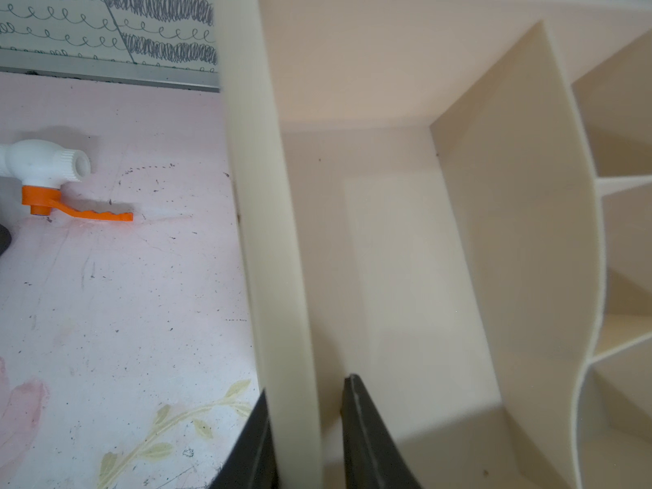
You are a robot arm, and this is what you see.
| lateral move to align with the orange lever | 260 millimetres to the left. |
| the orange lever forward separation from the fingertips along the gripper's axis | 189 millimetres. |
